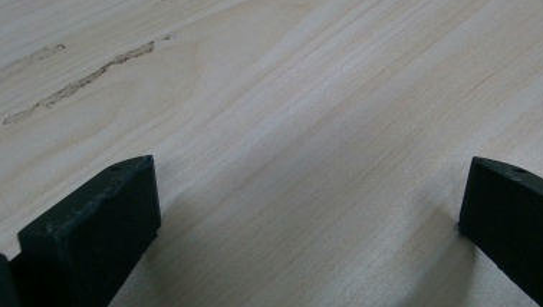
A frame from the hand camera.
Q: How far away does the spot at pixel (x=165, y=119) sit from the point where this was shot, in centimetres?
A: about 11.7 cm
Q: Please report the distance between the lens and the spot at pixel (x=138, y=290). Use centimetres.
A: about 9.3 cm
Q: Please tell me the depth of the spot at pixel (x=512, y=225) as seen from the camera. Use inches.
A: about 2.7 in
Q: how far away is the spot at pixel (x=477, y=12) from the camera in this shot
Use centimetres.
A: about 13.9 cm
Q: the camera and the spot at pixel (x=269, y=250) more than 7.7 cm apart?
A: yes
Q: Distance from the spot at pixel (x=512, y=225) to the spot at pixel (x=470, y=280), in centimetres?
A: about 3.4 cm
